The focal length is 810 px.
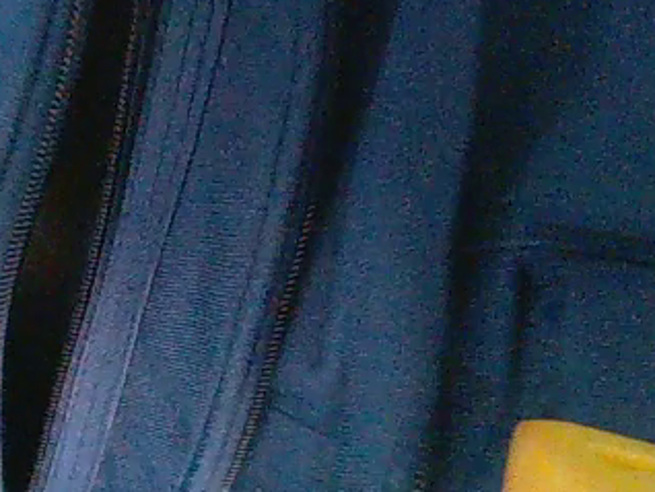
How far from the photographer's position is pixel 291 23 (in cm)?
13.4

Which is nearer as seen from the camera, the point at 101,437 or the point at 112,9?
the point at 112,9

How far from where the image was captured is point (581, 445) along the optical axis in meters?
0.089

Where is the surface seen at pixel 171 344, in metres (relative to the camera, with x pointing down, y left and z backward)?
(0.020, 0.031, -0.162)

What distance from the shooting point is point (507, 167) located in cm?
14.6

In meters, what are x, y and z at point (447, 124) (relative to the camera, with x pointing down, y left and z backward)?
(-0.020, -0.019, -0.133)

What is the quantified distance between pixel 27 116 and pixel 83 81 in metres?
0.012

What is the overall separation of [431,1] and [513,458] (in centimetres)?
7.1

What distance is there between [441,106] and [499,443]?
6.0 cm

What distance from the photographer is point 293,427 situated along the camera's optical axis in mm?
171

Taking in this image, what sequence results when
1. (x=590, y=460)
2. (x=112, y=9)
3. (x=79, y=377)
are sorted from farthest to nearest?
(x=79, y=377)
(x=112, y=9)
(x=590, y=460)

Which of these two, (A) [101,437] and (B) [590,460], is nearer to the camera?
(B) [590,460]

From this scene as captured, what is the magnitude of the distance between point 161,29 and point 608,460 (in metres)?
0.097

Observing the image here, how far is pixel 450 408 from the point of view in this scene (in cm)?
14.9

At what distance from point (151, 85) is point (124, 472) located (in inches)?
3.58

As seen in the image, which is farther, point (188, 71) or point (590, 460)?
point (188, 71)

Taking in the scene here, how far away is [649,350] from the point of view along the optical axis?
5.71 inches

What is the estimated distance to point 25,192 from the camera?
142 millimetres

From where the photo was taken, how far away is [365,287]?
145 millimetres

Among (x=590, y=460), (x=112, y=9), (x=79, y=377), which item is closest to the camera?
(x=590, y=460)

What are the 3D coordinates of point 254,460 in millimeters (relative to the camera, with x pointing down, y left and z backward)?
(47, 16, -181)

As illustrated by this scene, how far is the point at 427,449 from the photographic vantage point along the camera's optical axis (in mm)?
148

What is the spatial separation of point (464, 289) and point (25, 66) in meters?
0.086
